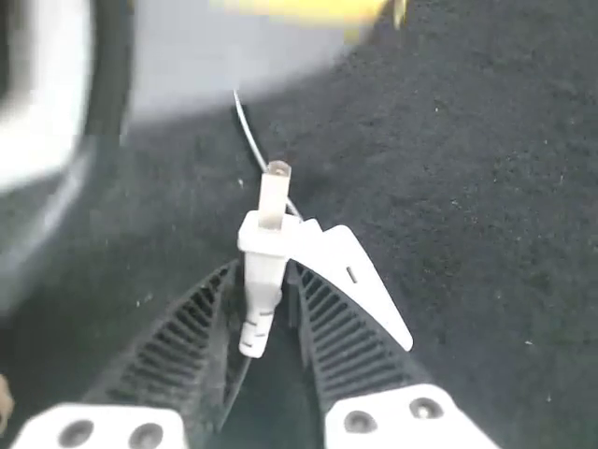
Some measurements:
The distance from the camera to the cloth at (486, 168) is 184 mm.
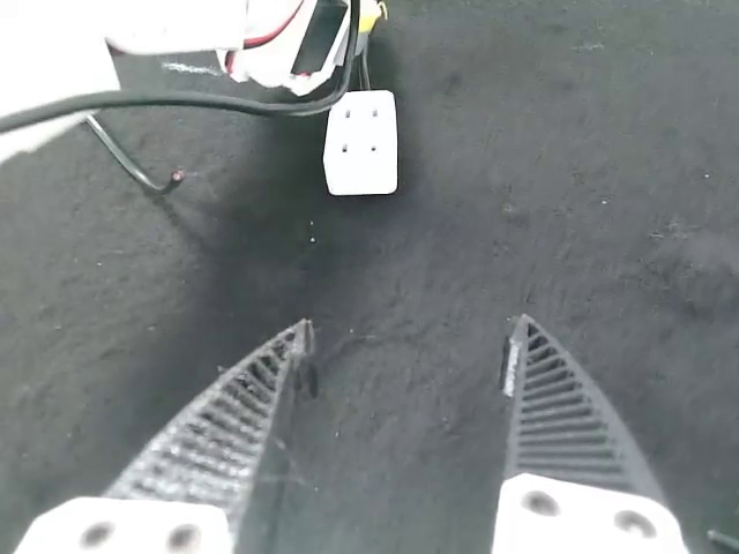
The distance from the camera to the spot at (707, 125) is 233 mm.
